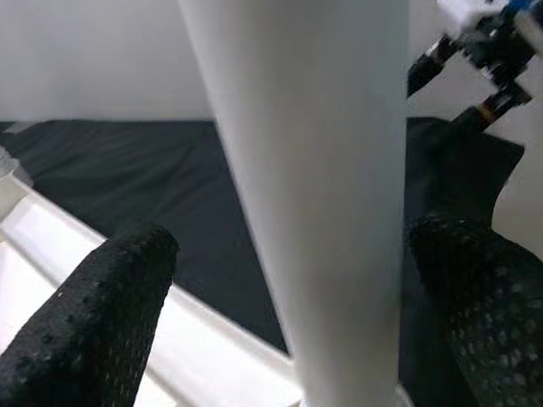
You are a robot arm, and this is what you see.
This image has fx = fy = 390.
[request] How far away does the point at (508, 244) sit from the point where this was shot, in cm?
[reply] 8 cm.
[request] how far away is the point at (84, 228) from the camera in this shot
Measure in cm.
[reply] 48 cm.
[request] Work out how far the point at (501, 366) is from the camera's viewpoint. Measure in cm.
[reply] 7 cm.
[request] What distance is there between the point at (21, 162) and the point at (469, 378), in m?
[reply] 0.81 m.
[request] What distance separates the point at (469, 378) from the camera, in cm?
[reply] 7 cm.
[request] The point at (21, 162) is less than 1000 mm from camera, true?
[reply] Yes.
